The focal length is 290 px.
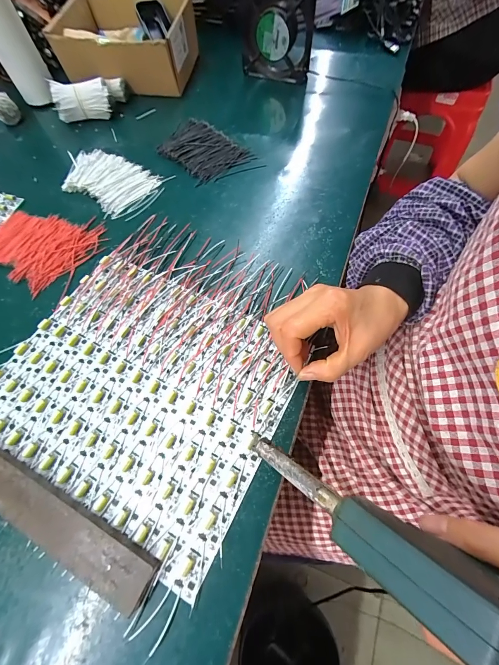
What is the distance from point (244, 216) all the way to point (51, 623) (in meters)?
0.449

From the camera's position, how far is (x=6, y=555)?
24.4 centimetres

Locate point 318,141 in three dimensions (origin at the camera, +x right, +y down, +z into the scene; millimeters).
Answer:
(111, -307, 469)

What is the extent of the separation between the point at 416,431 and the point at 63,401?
0.357 m

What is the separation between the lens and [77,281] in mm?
372

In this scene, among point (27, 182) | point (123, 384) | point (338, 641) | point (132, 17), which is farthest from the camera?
point (338, 641)

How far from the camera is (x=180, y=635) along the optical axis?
0.215m

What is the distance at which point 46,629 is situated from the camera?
22.1 centimetres

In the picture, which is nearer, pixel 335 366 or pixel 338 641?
pixel 335 366

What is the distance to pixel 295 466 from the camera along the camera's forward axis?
0.690 ft

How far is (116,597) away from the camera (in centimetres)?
21.6

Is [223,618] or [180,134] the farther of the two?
[180,134]

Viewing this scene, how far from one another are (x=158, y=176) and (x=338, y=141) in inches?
11.38

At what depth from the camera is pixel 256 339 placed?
31.6cm

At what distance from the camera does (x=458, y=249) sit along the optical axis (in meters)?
0.291

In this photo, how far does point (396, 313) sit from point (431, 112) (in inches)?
45.77

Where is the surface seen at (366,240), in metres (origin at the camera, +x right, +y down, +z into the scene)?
(0.138, -0.108, 0.343)

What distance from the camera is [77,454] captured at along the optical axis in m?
0.275

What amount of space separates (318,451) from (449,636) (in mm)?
228

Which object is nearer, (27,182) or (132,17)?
(27,182)

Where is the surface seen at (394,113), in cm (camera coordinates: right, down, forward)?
(26.1, -39.3, 52.4)

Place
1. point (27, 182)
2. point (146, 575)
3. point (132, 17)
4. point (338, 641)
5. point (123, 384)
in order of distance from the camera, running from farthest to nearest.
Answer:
point (338, 641)
point (132, 17)
point (27, 182)
point (123, 384)
point (146, 575)
